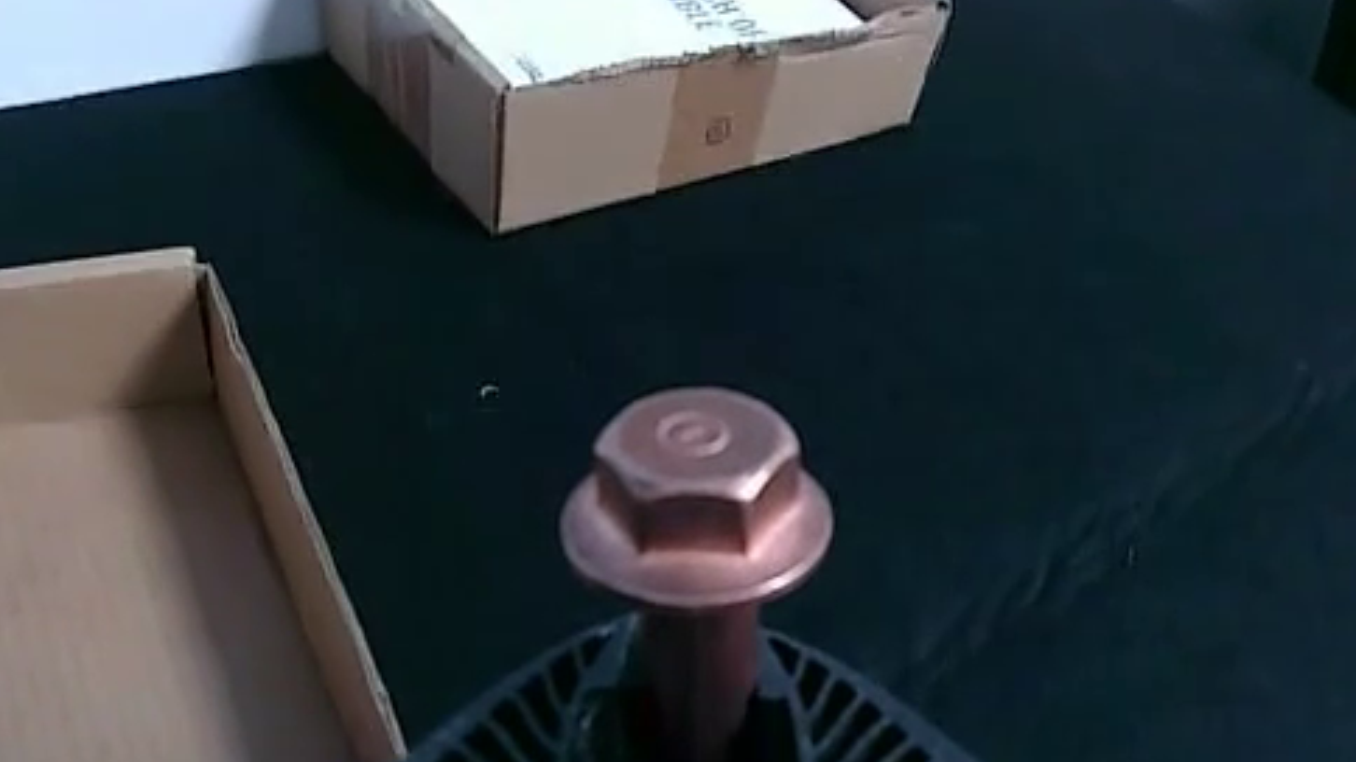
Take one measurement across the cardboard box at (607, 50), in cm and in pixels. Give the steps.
Actual size ≈ 20.1 cm
Edges: (354, 76), (945, 16)
Size in pixels = √((945 − 354)² + (76 − 16)²) = 594 px
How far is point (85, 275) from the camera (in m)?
0.284
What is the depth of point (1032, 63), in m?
0.559
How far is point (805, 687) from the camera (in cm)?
11.6
